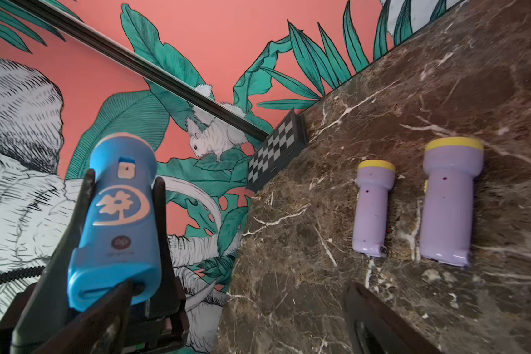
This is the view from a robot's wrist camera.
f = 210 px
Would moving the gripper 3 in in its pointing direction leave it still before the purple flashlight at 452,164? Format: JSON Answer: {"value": true}
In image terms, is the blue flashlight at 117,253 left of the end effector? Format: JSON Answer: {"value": true}
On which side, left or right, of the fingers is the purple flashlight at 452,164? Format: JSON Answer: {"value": "right"}
